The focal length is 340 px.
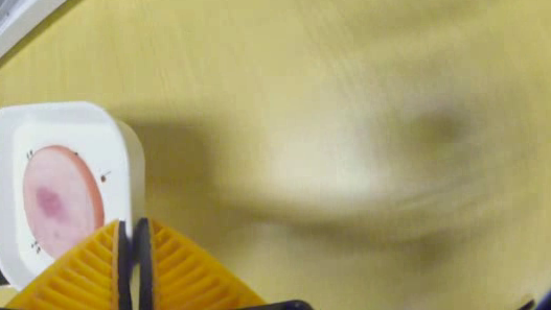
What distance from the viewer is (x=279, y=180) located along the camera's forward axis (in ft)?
0.717

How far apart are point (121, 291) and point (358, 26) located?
20.1 cm

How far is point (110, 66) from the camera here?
261 millimetres

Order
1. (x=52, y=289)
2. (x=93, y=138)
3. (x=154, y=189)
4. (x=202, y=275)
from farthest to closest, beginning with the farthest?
(x=154, y=189) > (x=93, y=138) > (x=202, y=275) > (x=52, y=289)

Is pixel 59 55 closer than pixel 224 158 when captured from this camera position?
No

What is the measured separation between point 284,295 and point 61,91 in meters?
0.303

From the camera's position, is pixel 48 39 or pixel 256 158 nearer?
pixel 256 158

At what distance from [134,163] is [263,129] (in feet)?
0.334

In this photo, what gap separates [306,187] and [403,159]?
0.064m

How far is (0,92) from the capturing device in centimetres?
32.6

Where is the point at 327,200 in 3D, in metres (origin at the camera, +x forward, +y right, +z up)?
(0.209, 0.035, -0.033)

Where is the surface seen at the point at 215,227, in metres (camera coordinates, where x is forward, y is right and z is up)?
(0.232, -0.038, -0.058)

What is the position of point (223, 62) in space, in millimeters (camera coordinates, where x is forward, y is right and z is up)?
(227, -35, 74)

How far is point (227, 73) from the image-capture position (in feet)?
0.745

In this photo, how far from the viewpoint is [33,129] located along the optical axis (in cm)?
18.3

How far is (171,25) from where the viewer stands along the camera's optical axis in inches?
9.42

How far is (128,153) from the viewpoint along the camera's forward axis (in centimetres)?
13.2

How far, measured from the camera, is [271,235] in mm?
220

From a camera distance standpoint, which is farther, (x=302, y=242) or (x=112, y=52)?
(x=112, y=52)

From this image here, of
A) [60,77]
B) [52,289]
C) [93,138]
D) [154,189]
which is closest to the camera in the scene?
[52,289]

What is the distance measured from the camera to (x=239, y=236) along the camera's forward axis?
0.226 metres

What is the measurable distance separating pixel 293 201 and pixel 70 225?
0.138 m

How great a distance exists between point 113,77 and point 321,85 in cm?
18.1
